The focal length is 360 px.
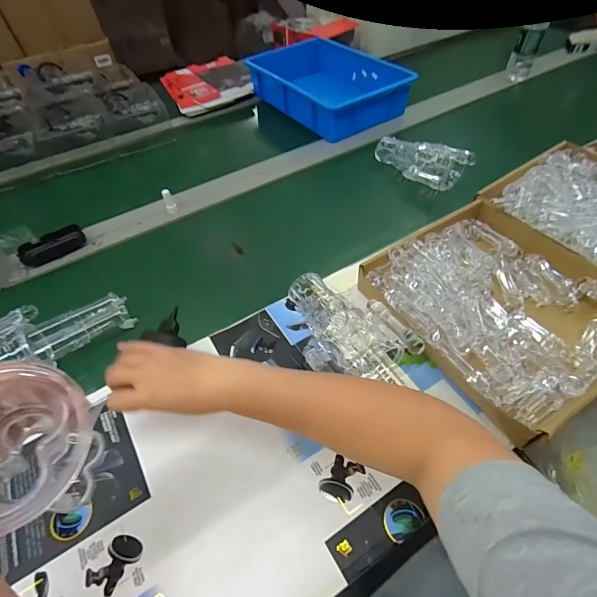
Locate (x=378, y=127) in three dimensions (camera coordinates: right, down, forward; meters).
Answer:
(0.202, -0.431, 0.905)

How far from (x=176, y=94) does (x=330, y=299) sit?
3.103 feet

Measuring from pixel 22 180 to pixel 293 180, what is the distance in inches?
26.28

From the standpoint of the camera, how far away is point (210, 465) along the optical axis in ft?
1.348

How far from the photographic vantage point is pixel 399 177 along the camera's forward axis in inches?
30.49

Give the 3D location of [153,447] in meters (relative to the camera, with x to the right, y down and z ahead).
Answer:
(-0.172, 0.177, 0.426)

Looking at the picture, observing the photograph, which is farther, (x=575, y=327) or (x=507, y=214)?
(x=507, y=214)

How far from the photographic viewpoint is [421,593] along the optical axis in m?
0.447

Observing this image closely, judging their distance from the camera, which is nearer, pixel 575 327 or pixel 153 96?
pixel 575 327

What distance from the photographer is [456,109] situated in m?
0.960

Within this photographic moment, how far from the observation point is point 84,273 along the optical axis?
2.167 feet

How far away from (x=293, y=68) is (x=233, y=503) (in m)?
1.159

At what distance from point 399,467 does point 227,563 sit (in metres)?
0.203

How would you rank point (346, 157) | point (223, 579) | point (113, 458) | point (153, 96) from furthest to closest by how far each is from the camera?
point (153, 96)
point (346, 157)
point (113, 458)
point (223, 579)

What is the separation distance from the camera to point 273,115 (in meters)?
1.036

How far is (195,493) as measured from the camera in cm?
39.6

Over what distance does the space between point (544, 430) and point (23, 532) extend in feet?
1.835

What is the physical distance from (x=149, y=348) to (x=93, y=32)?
1703mm

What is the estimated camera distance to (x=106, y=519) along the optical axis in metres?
0.388

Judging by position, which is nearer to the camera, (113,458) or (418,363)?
(113,458)

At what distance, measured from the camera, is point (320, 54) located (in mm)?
1094

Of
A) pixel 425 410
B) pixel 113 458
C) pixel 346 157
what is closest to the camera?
pixel 425 410

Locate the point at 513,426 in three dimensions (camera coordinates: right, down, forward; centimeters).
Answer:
(24.1, 14.3, 40.3)
